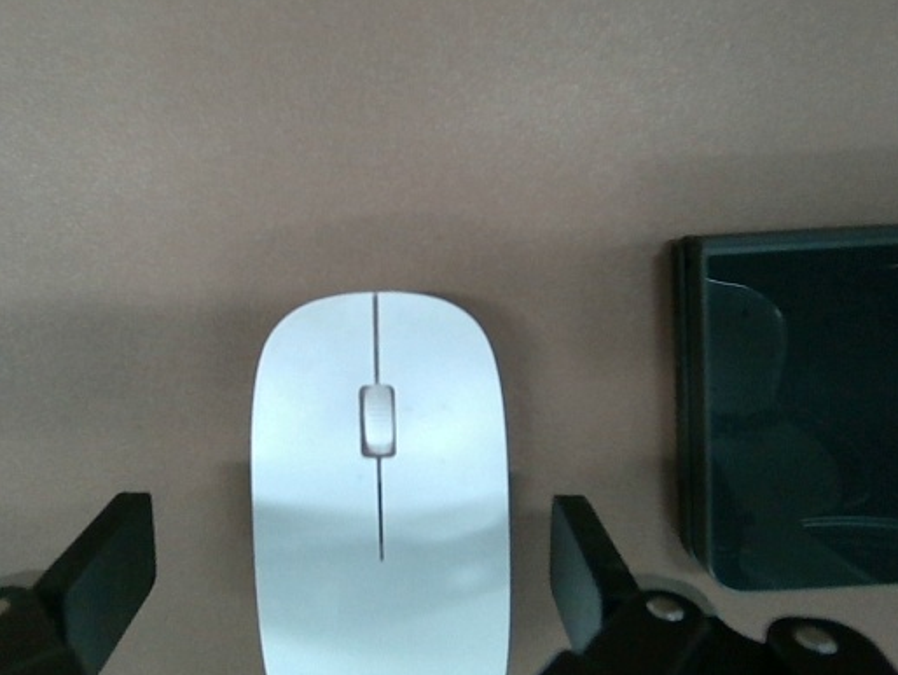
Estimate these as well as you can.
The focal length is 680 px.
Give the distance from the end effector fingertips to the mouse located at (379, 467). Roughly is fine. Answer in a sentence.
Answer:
Measured from the fingertips, the mouse located at (379, 467) is 0.03 meters away.
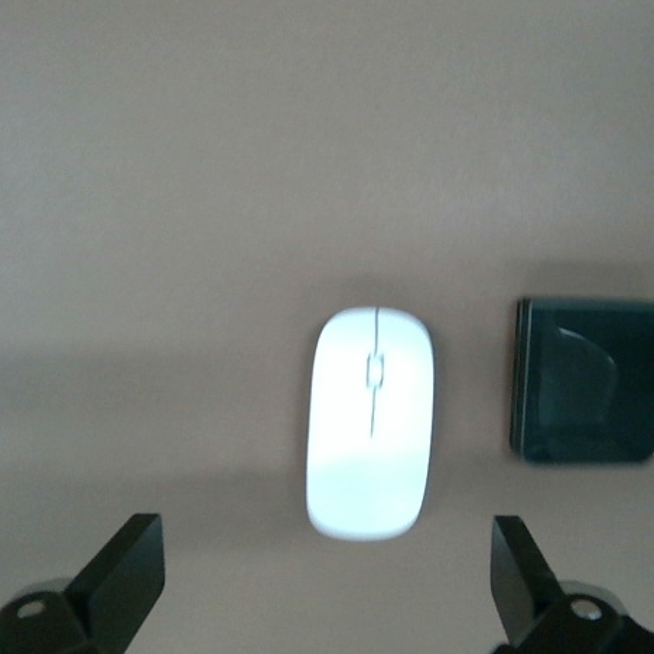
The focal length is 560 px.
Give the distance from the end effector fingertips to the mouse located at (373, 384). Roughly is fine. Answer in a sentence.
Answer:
Measured from the fingertips, the mouse located at (373, 384) is 0.10 meters away.
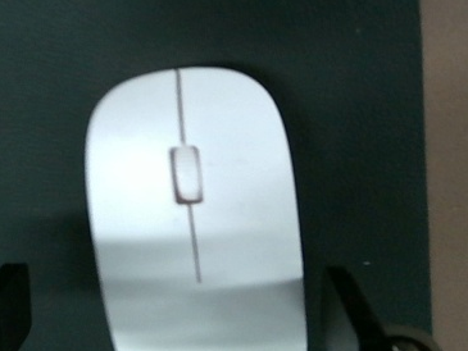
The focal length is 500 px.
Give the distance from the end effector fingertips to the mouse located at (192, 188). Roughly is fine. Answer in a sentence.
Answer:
Measured from the fingertips, the mouse located at (192, 188) is 0.05 meters away.
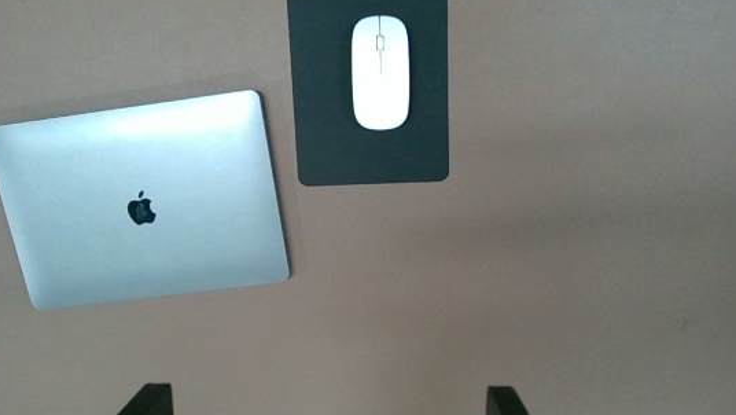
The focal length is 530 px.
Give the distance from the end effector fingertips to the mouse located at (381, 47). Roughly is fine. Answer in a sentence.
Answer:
Measured from the fingertips, the mouse located at (381, 47) is 0.44 meters away.
